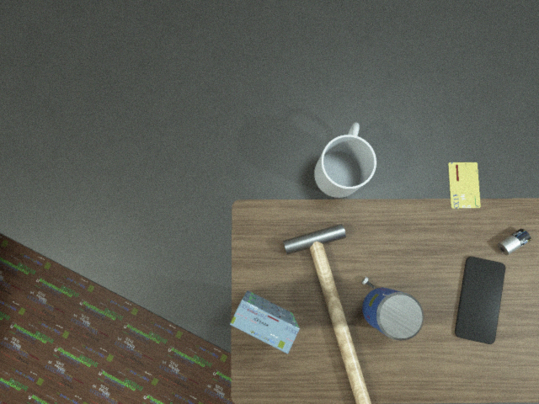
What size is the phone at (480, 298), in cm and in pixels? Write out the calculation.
Real size ≈ 14.5 cm
Opposite edges: (474, 340), (486, 259)
Apparent size = √((486 − 474)² + (340 − 259)²) = 82 px
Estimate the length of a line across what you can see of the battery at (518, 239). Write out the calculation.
Real size ≈ 5.5 cm
Opposite edges: (501, 250), (528, 233)
Apparent size = √((528 − 501)² + (250 − 233)²) = 32 px
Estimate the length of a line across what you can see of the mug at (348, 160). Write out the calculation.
Real size ≈ 11.7 cm
Opposite edges: (317, 185), (369, 145)
Apparent size = √((369 − 317)² + (185 − 145)²) = 66 px
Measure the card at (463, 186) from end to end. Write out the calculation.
Real size ≈ 8.4 cm
Opposite edges: (462, 162), (465, 207)
Apparent size = √((465 − 462)² + (207 − 162)²) = 45 px
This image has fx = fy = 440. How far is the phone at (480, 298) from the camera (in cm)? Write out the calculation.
Distance = focal length × real size ÷ apparent size = 440 × 14.5 ÷ 82 = 77.8 cm
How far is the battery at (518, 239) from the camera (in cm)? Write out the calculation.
Distance = focal length × real size ÷ apparent size = 440 × 5.5 ÷ 32 = 75.6 cm
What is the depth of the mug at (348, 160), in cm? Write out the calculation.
Distance = focal length × real size ÷ apparent size = 440 × 11.7 ÷ 66 = 78.0 cm
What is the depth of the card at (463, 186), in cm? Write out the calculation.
Distance = focal length × real size ÷ apparent size = 440 × 8.4 ÷ 45 = 82.1 cm
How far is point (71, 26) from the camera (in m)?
0.850
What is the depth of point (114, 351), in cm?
148.2
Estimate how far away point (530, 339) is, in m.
0.781
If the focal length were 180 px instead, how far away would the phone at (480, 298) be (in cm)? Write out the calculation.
Distance = focal length × real size ÷ apparent size = 180 × 14.5 ÷ 82 = 31.8 cm
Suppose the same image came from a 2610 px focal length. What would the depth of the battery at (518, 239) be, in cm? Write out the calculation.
Distance = focal length × real size ÷ apparent size = 2610 × 5.5 ÷ 32 = 448.6 cm
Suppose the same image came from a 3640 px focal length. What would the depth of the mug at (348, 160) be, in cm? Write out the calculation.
Distance = focal length × real size ÷ apparent size = 3640 × 11.7 ÷ 66 = 645.3 cm
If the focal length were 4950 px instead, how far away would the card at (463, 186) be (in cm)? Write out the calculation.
Distance = focal length × real size ÷ apparent size = 4950 × 8.4 ÷ 45 = 924.0 cm
